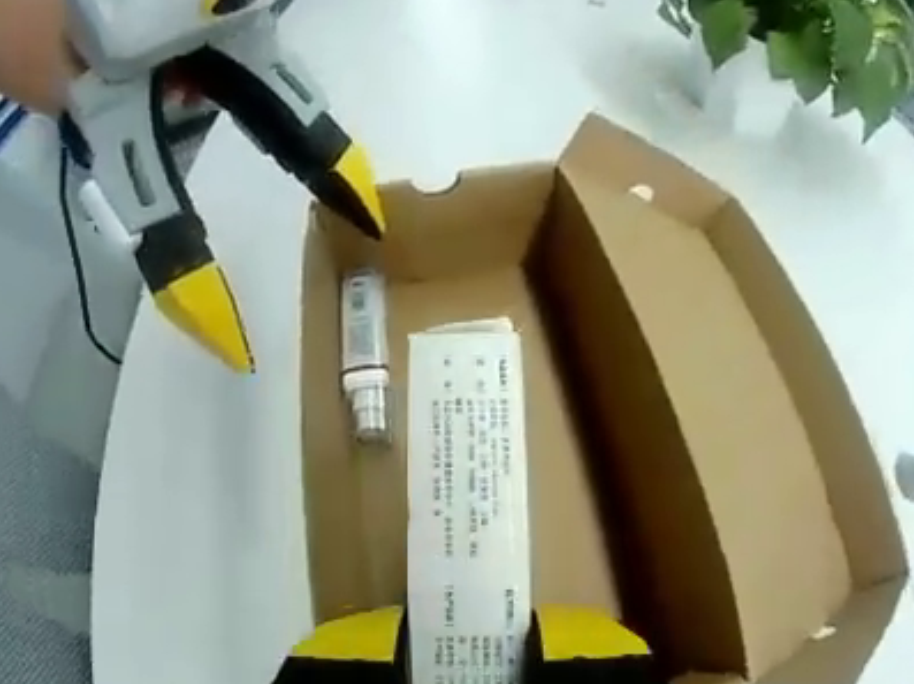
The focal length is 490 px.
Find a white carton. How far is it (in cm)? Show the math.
Pixel: (466, 371)
Edges: (408, 558), (528, 558)
Size in the image = 528 - 408 = 120 px
Real size ≈ 2.7 cm
Depth = focal length * real size / size in the image = 490 * 2.7 / 120 = 11.0 cm
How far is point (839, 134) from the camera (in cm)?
47.7
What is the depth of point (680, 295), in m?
0.255
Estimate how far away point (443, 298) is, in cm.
33.1
